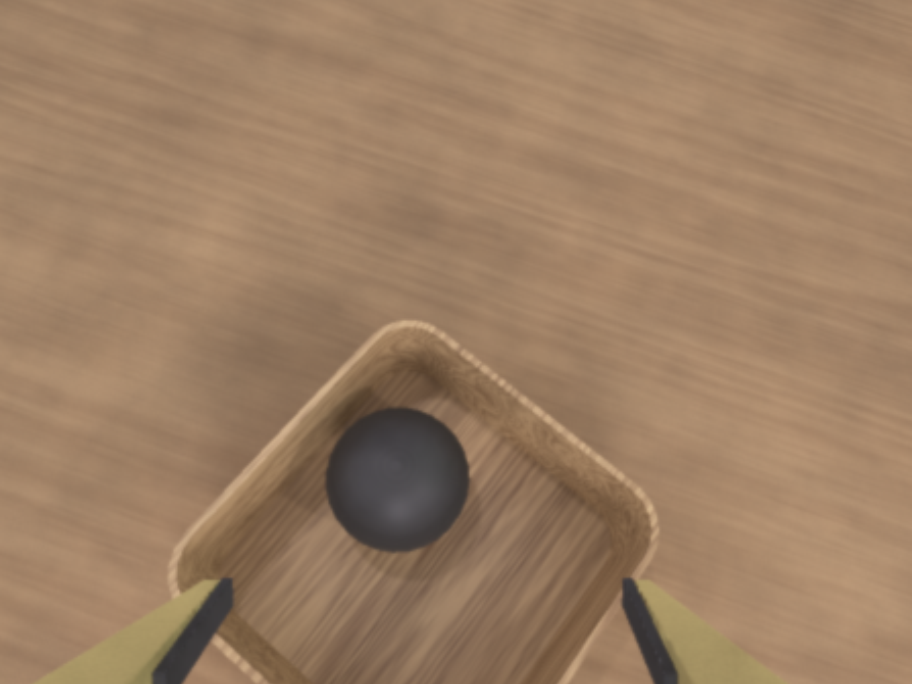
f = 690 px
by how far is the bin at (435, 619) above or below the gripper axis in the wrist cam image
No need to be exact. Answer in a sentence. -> Viewed through the wrist-mounted camera, the bin is displaced vertically from the gripper's boresight by 3 inches down.
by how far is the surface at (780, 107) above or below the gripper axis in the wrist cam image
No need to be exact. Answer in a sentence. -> Viewed through the wrist-mounted camera, the surface at (780, 107) is displaced vertically from the gripper's boresight by 6 inches up.
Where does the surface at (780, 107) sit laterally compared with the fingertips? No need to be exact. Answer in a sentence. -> Laterally, the surface at (780, 107) lies away from the gripper tips by 8 inches right.
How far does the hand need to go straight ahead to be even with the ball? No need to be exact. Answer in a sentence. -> The gripper's remaining advance to be level with the ball is 4 inches.
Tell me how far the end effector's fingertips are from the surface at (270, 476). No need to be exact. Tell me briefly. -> Distance from the fingertips to the surface at (270, 476): 6 inches.
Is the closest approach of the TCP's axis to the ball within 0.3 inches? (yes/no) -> no
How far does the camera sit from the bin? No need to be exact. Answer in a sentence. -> From the viewpoint of this photo, the bin is 12 inches away.
